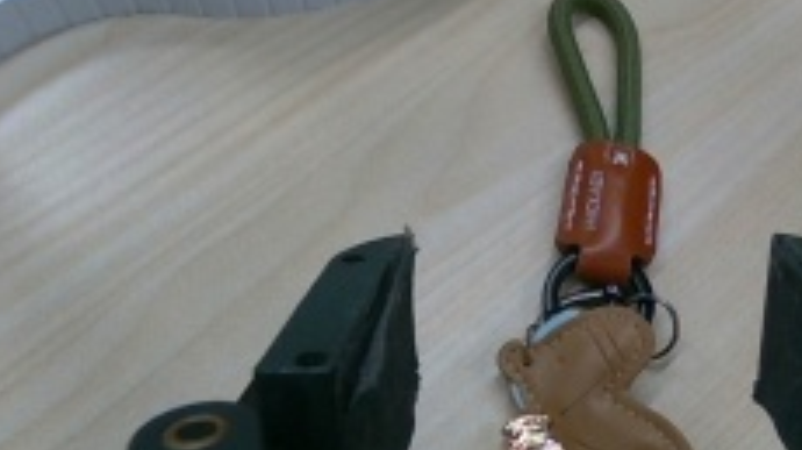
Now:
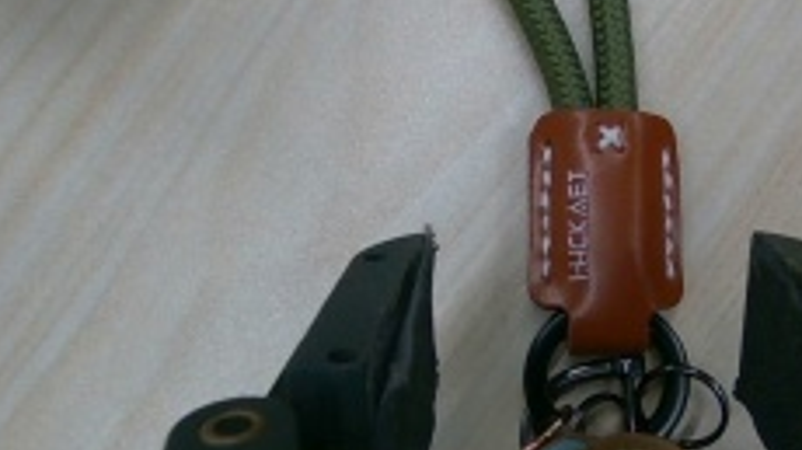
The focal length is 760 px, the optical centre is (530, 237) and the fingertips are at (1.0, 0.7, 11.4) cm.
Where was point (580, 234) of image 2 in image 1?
[594, 204]
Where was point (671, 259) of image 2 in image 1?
[650, 234]
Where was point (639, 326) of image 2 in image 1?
[625, 265]
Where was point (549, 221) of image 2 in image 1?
[575, 201]
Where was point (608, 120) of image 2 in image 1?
[621, 148]
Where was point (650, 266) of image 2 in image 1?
[635, 233]
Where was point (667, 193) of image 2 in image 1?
[652, 200]
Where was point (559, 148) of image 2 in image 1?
[588, 160]
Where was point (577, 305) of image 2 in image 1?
[585, 245]
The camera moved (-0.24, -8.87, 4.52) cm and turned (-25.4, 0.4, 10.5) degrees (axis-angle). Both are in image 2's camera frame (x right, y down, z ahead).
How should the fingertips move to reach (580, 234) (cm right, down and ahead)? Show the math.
Match in image 1: (594, 204)
Lens distortion: small
With the camera's turn undone = (594, 204) rotated by (25.4, -0.4, -10.5) degrees = (555, -176)
Shift in y = -176 − 234 = -410 px
Pixels from centre = -176 − 237 = -413 px
Depth = (focal length × move down − pixels from centre × move ahead) / shift = (760 × (-8.87) − (-413) × 4.52) / (-410) = (-6741.2 − (-1866.76)) / (-410) = -4874.44 / (-410) = 11.9 cm
Right of the camera = (x − centre x) × depth / focal length = (580 − 530) × 11.9 / 760 = 0.8 cm
Down from the camera = (y − centre y) × depth / focal length = (234 − 237) × 11.9 / 760 = 0.0 cm
From the fingertips = (right, down, depth) − fingertips = (0.8, 0.0, 11.9) − (1.0, 0.7, 11.4) = (-0.2, -0.7, 0.5) cm
Between the fingers? maybe
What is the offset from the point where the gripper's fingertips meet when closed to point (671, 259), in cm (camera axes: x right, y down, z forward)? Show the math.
Match in image 1: (650, 234)
Lens distortion: small
With the camera's turn undone = (650, 234) rotated by (25.4, -0.4, -10.5) degrees = (622, -151)
Shift in y = -151 − 259 = -410 px
Pixels from centre = -151 − 237 = -388 px
Depth = (focal length × move down − pixels from centre × move ahead) / shift = (760 × (-8.87) − (-388) × 4.52) / (-410) = (-6741.2 − (-1753.76)) / (-410) = -4987.44 / (-410) = 12.2 cm
Right of the camera = (x − centre x) × depth / focal length = (671 − 530) × 12.2 / 760 = 2.3 cm
Down from the camera = (y − centre y) × depth / focal length = (259 − 237) × 12.2 / 760 = 0.4 cm
From the fingertips = (right, down, depth) − fingertips = (2.3, 0.4, 12.2) − (1.0, 0.7, 11.4) = (1.3, -0.3, 0.8) cm
Between the fingers? maybe
